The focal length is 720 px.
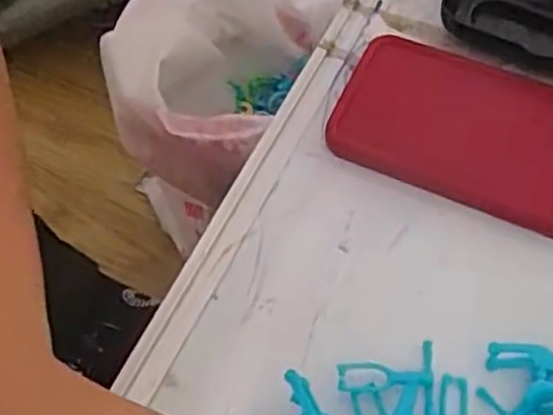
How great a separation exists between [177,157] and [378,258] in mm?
281

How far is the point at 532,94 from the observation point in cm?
35.9

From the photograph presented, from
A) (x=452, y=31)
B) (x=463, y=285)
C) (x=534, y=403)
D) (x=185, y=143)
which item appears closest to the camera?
(x=534, y=403)

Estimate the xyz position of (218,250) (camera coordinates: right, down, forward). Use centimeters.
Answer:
(-2.7, 2.0, 34.0)

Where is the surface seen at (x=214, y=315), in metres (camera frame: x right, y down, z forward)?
(-0.027, 0.048, 0.327)

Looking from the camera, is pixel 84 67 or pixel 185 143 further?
pixel 84 67

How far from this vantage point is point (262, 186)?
1.173 feet

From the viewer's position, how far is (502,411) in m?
0.29

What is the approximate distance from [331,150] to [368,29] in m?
0.08

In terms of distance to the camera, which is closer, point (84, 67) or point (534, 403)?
point (534, 403)

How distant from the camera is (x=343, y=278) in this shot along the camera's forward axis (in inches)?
13.12

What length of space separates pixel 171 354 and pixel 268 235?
7.0 cm

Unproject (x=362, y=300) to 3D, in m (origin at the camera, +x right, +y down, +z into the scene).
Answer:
(0.039, 0.042, 0.327)

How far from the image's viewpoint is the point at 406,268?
1.089ft

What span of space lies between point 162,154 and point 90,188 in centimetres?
42.9

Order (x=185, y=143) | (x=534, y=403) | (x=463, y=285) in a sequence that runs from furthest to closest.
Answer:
(x=185, y=143)
(x=463, y=285)
(x=534, y=403)

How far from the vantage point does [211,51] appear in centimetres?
63.8

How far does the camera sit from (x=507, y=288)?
32.3 cm

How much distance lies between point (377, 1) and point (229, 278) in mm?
183

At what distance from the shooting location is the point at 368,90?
369 mm

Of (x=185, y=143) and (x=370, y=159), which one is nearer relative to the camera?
(x=370, y=159)

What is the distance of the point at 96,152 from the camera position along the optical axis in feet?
3.32

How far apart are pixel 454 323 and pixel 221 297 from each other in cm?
10.4
